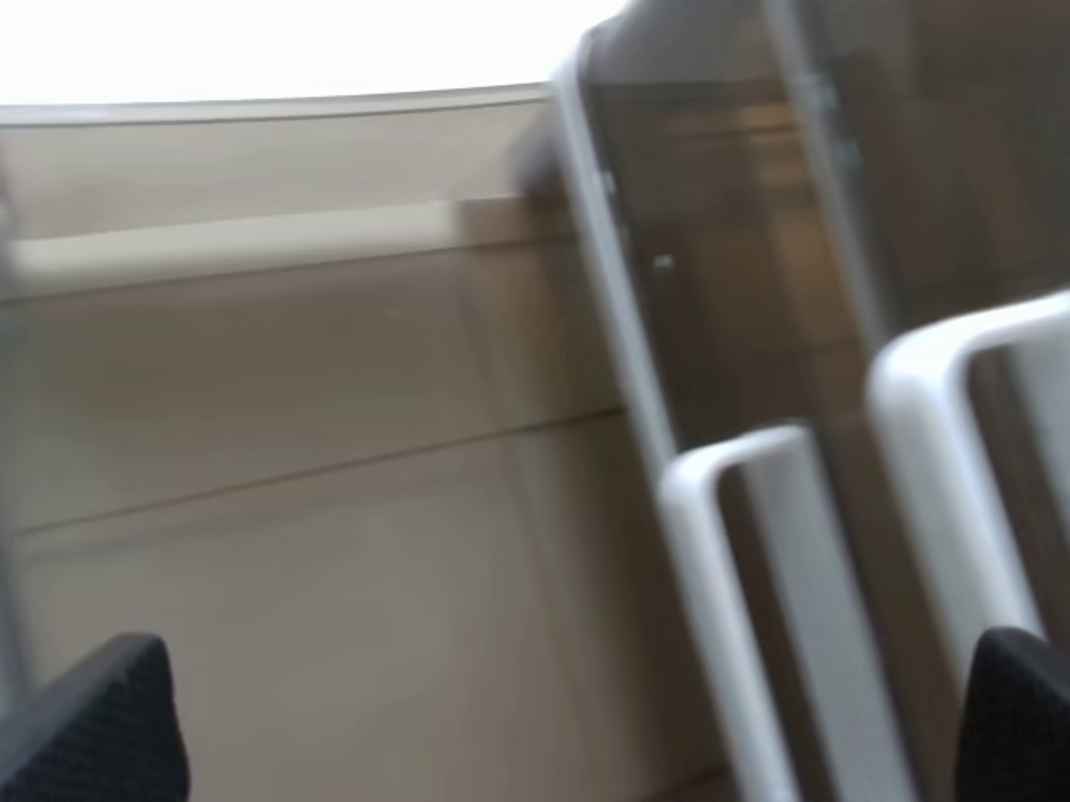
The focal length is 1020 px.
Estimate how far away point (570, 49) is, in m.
0.28
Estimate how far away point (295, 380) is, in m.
0.32
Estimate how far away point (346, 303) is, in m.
0.33
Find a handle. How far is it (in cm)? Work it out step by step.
Position in the image: (823, 605)
Opposite edges: (699, 652), (863, 607)
Size in pixels = √((863 - 699)² + (652 - 607)²) = 170 px
True size ≈ 3.7 cm
Depth = focal length · true size / size in pixels = 1020 · 3.7 / 170 = 22.2 cm
